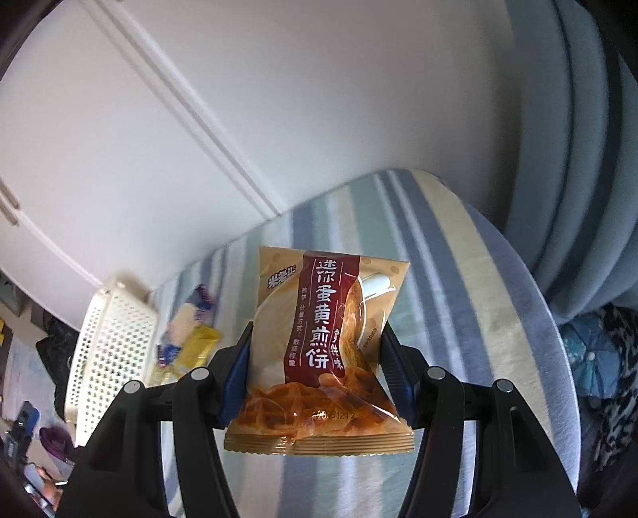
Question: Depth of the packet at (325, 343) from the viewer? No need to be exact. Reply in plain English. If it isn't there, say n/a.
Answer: Close to 9 cm.

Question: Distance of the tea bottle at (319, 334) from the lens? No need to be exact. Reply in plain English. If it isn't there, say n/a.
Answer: n/a

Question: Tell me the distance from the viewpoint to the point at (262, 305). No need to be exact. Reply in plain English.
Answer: Estimated at 10 cm.

